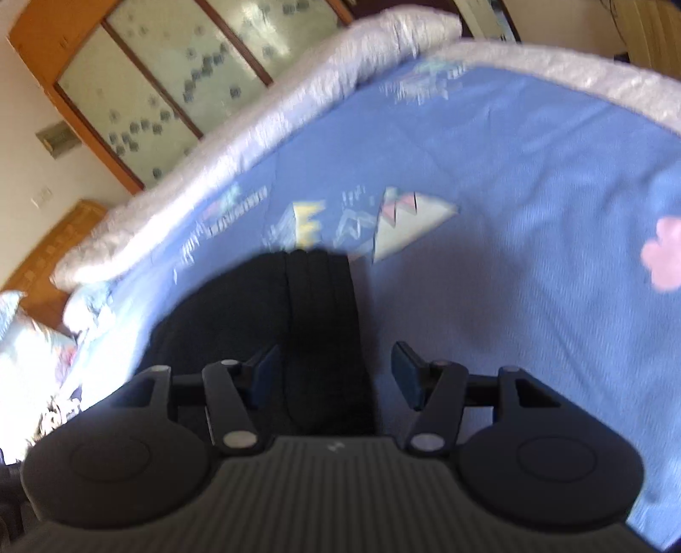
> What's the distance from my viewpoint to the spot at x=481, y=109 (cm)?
34.3cm
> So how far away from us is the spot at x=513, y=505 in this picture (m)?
0.035m
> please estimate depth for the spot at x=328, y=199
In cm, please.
41.8cm
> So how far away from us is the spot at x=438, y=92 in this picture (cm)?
45.6cm
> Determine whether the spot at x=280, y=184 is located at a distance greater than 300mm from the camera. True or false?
True
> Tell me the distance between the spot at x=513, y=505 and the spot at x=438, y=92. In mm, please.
569mm
